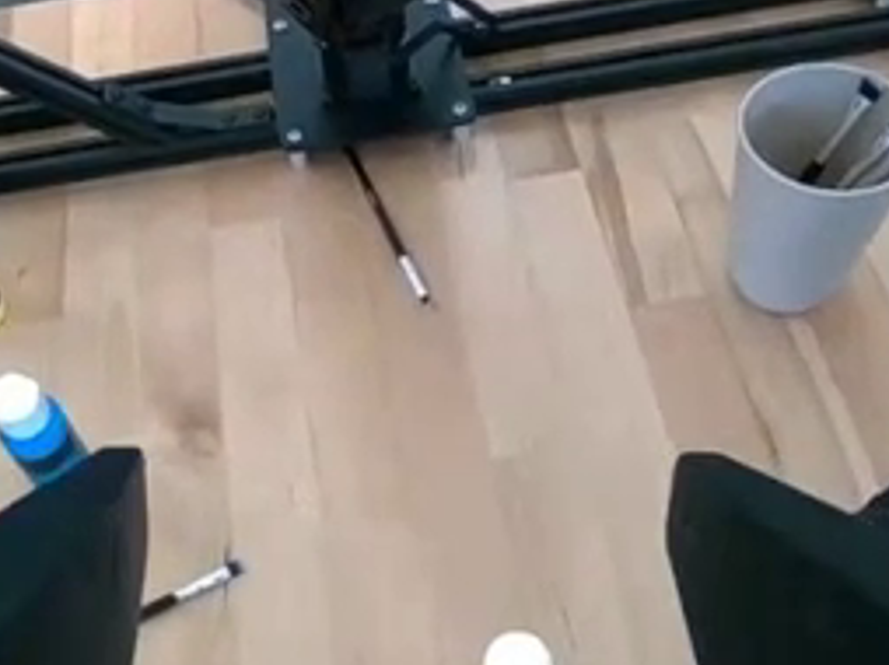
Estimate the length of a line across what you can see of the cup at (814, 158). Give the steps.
True size ~ 12.4 cm
Edges: (736, 280), (869, 75)
Size in the image = sqrt((869 - 736)**2 + (280 - 75)**2) = 244 px
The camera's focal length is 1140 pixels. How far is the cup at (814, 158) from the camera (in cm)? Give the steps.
Depth = focal length * true size / size in the image = 1140 * 12.4 / 244 = 57.9 cm
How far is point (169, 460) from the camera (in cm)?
62.7
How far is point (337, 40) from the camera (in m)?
0.689
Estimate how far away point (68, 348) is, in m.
0.681
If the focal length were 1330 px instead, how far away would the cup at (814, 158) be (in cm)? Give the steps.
Depth = focal length * true size / size in the image = 1330 * 12.4 / 244 = 67.6 cm
